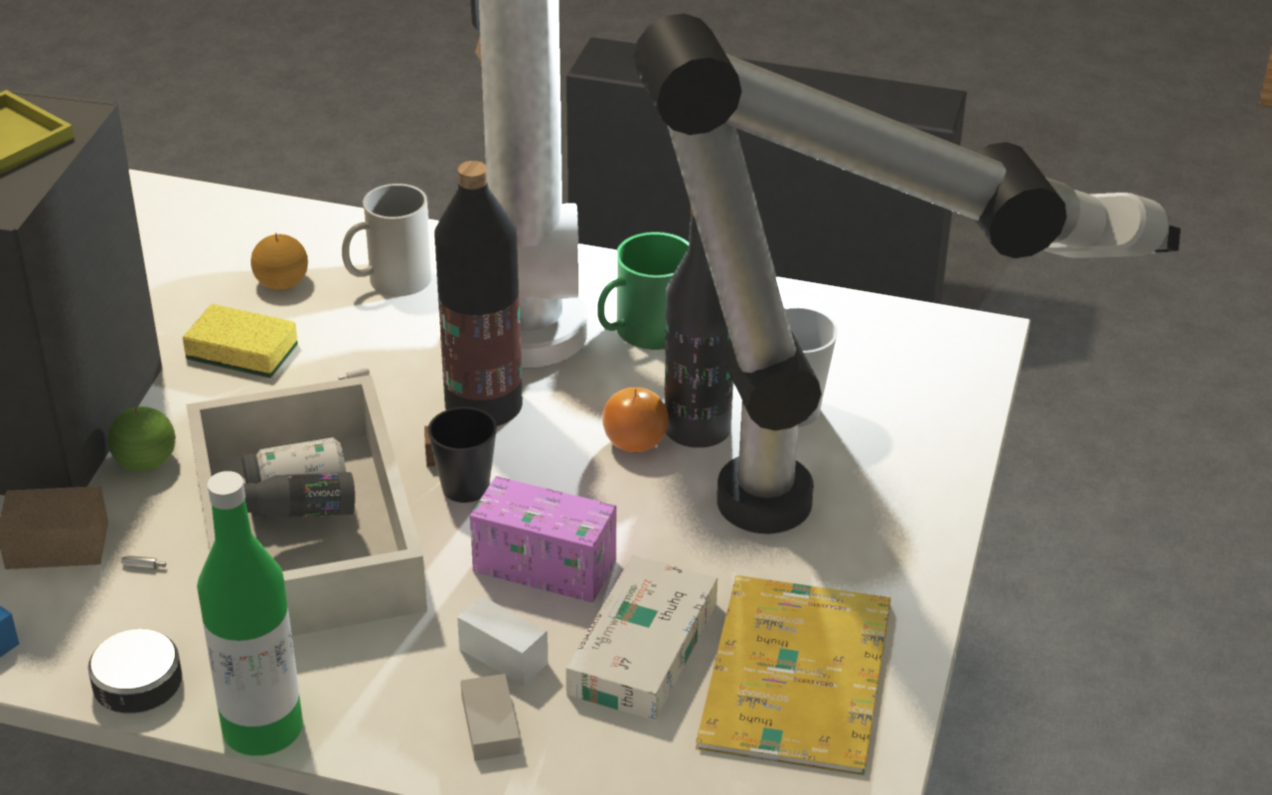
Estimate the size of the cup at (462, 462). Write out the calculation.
Physical size ≈ 10.0 cm
Endpoints: (462, 407), (462, 502)
Apparent size = 502 - 407 = 95 px
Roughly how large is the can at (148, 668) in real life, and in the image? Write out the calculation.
Physical size ≈ 8.3 cm
Endpoints: (91, 680), (179, 662)
Apparent size = √((179 - 91)² + (680 - 662)²) = 90 px
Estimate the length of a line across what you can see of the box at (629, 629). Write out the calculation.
Physical size ≈ 9.9 cm
Endpoints: (598, 613), (686, 659)
Apparent size = √((686 - 598)² + (659 - 613)²) = 99 px
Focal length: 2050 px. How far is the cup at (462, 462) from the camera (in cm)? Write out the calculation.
Distance from the camera = focal length × physical size / apparent size = 2050 × 10.0 / 95 = 215.8 cm
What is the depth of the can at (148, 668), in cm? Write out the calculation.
Distance from the camera = focal length × physical size / apparent size = 2050 × 8.3 / 90 = 189.1 cm
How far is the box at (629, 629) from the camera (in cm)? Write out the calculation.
Distance from the camera = focal length × physical size / apparent size = 2050 × 9.9 / 99 = 205.0 cm
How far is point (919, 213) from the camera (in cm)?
347.4
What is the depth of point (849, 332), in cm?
243.1
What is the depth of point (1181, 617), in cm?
322.2
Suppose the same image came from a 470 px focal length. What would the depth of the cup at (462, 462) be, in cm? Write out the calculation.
Distance from the camera = focal length × physical size / apparent size = 470 × 10.0 / 95 = 49.5 cm
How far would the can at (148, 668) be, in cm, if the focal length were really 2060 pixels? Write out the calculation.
Distance from the camera = focal length × physical size / apparent size = 2060 × 8.3 / 90 = 190.0 cm
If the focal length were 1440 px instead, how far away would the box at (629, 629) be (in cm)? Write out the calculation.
Distance from the camera = focal length × physical size / apparent size = 1440 × 9.9 / 99 = 144.0 cm
